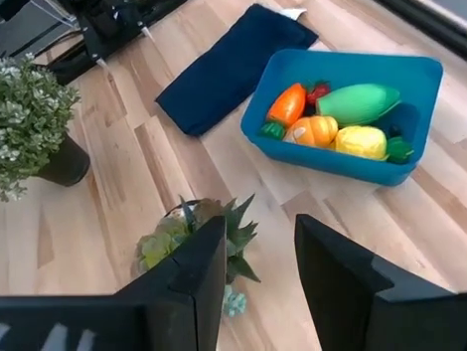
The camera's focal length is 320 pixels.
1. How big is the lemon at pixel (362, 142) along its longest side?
51 mm.
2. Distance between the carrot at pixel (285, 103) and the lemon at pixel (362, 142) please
111 mm.
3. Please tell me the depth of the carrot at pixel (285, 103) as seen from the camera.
397 mm.
